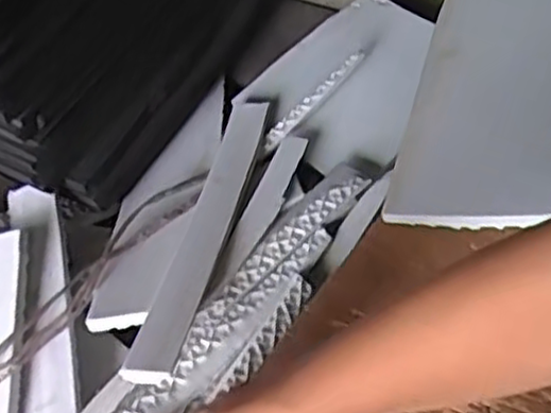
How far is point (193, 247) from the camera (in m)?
0.60
